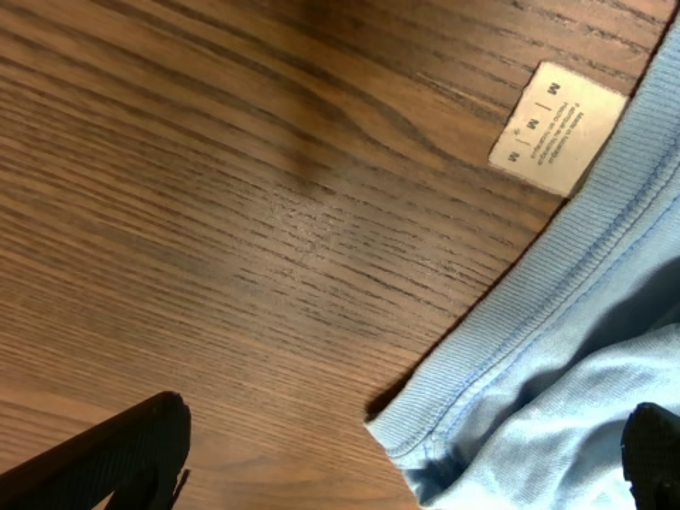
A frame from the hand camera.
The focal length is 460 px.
Operator: For the white care label to come in line with the fixed gripper, does it have to move right? True or false?
Robot: False
Operator: Moving the white care label toward the blue cloth at [677, 303]: is that a move to the left or to the right in this view?
Robot: Right
Operator: Should the gripper move down or up in the image to stay away from the white care label?
Robot: Down
Operator: Say the robot moves its gripper 80 mm forward in the direction it's pointing. Would the fingertips end up short of where they'd be level with the white care label? True or false?
Robot: False
Operator: Which way in the image, up or down, should the robot move the white care label to put it at the blue cloth at [677, 303]?
Robot: Down
